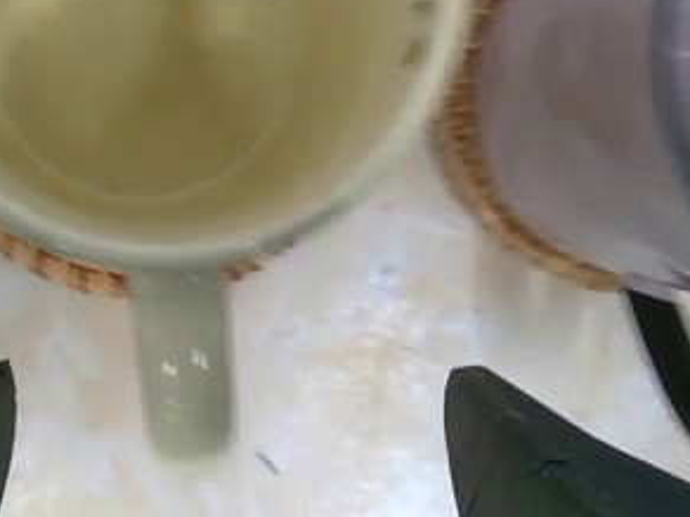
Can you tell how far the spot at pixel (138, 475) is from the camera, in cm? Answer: From where the picture was taken, the spot at pixel (138, 475) is about 21.9 centimetres away.
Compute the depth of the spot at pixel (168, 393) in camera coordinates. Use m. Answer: From where the picture was taken, the spot at pixel (168, 393) is about 0.217 metres away.
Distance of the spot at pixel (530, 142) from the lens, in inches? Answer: In this image, the depth of the spot at pixel (530, 142) is roughly 7.8 inches.
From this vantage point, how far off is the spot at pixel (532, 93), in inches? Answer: The spot at pixel (532, 93) has a depth from the camera of 7.6 inches.
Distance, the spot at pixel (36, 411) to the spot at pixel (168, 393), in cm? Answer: A string stretched from the spot at pixel (36, 411) to the spot at pixel (168, 393) would measure 3.1 centimetres.
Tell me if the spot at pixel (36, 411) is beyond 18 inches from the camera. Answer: No.
